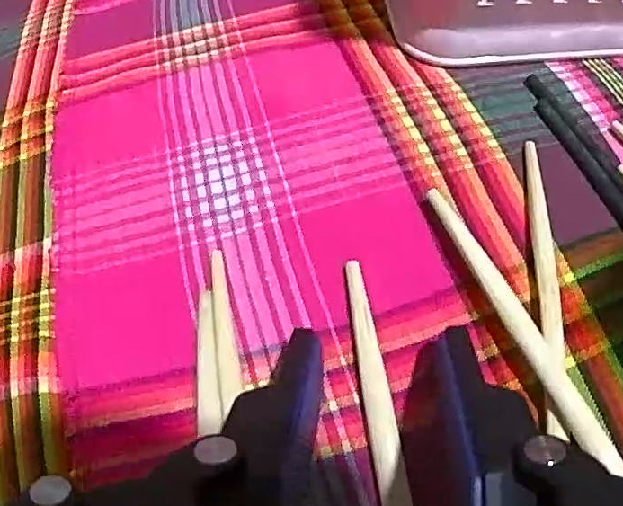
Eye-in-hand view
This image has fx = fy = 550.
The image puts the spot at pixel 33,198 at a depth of 6.5 in.
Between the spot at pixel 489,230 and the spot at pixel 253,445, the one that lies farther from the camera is the spot at pixel 489,230.
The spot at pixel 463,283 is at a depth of 5.3 in.
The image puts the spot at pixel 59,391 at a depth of 5.1 in.
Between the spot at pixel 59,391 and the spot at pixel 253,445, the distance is 2.8 in.
